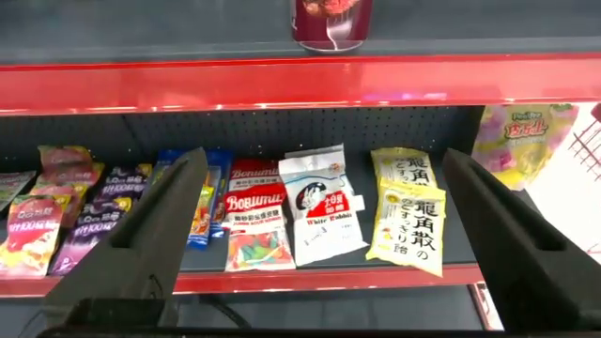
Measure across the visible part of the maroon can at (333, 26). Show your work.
True span ≈ 6.0 cm
Edges: (292, 26), (368, 26)
Apparent span = 368 − 292 = 76 px
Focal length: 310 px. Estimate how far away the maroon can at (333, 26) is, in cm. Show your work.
Depth = focal length × true span ÷ apparent span = 310 × 6.0 ÷ 76 = 24.5 cm
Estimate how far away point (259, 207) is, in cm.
59.0
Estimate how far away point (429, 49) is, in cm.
24.3
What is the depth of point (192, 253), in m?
0.570
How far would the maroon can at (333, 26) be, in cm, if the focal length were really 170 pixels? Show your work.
Depth = focal length × true span ÷ apparent span = 170 × 6.0 ÷ 76 = 13.4 cm
